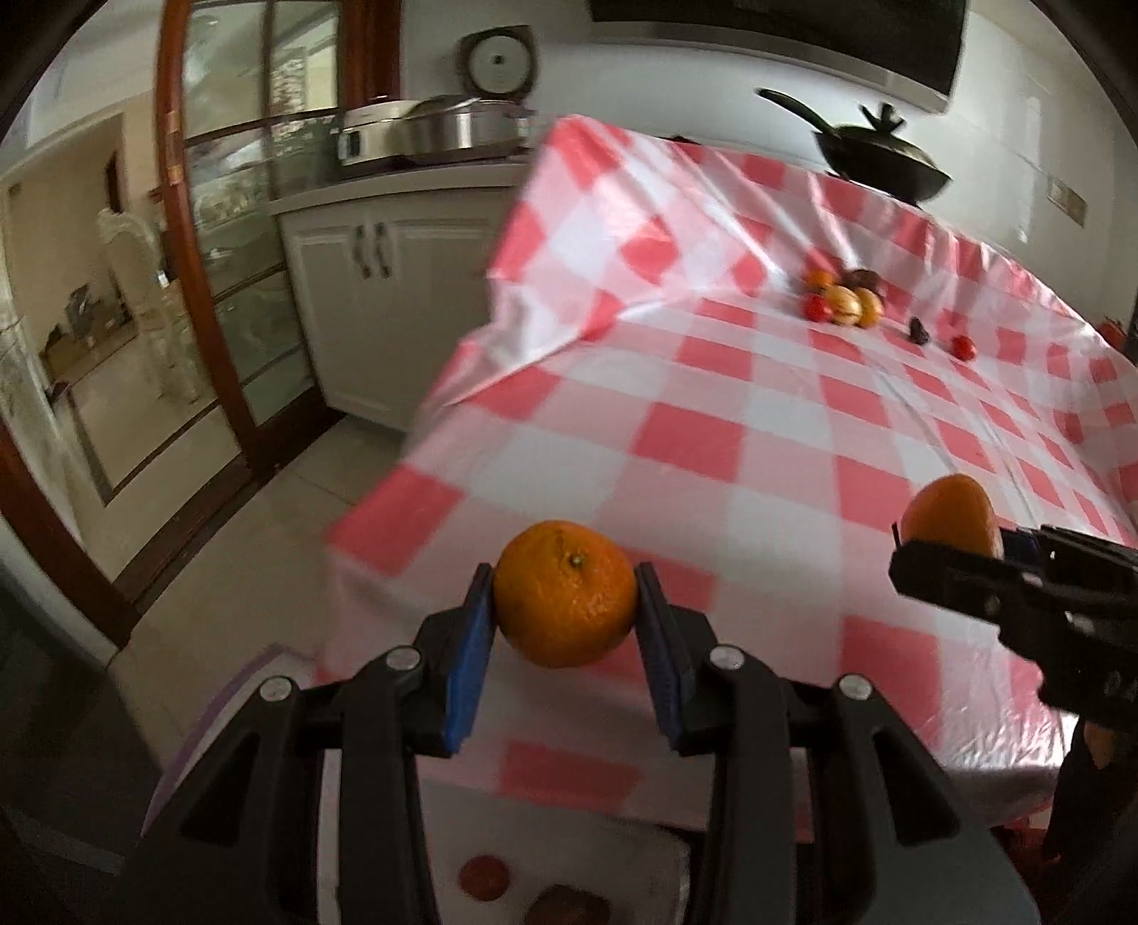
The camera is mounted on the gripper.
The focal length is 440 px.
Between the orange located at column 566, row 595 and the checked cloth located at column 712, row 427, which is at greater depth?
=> The checked cloth.
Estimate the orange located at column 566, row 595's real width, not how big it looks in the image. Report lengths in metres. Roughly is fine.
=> 0.04 metres.
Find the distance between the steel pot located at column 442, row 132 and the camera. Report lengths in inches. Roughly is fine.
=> 31 inches.
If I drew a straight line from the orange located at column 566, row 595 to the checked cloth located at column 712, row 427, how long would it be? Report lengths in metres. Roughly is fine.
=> 0.17 metres.
